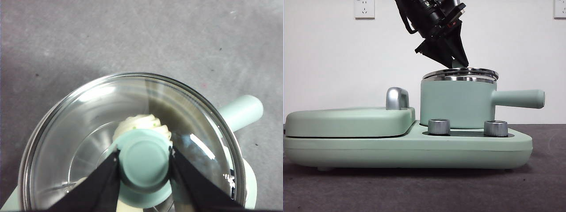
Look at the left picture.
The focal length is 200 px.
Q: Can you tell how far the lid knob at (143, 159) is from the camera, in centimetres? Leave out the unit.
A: 10.4
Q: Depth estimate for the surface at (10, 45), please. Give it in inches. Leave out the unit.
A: 12.1
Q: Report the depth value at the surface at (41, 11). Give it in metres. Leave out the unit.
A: 0.334
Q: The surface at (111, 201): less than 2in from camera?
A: no
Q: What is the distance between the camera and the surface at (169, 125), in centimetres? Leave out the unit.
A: 18.2
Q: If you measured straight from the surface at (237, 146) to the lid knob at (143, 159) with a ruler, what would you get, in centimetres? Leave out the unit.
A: 9.5
